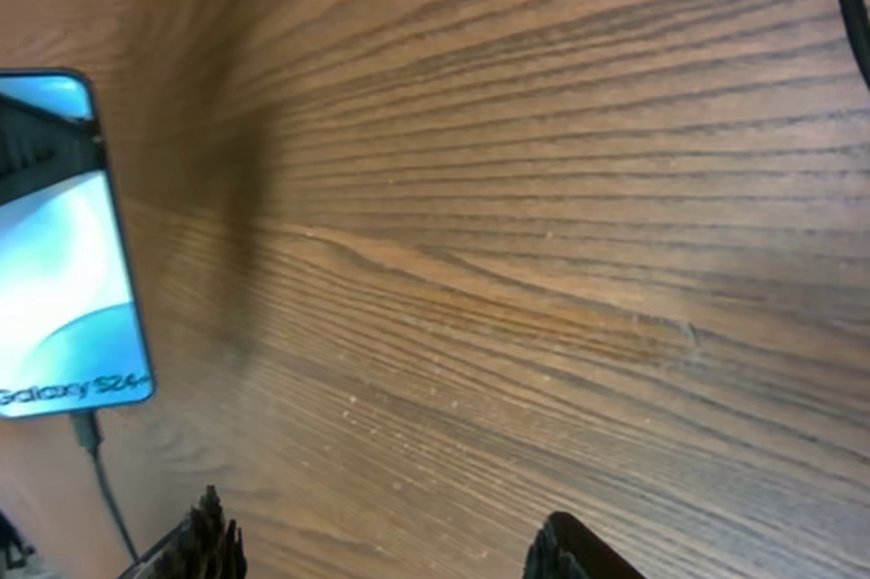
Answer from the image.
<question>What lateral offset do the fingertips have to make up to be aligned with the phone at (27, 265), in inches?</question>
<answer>left: 6.2 in</answer>
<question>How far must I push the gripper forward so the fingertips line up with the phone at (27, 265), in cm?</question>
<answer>17.2 cm</answer>
